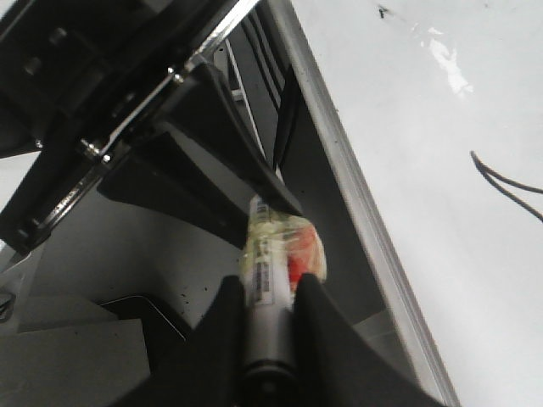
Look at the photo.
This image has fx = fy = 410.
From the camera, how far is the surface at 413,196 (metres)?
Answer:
Approximately 0.270 metres
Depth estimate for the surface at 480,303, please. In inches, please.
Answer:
Approximately 9.3 inches
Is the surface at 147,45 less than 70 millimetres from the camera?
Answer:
No
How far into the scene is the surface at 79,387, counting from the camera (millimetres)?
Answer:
Approximately 584 millimetres
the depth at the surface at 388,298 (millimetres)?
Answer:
Approximately 268 millimetres
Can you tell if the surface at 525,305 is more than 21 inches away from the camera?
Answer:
No
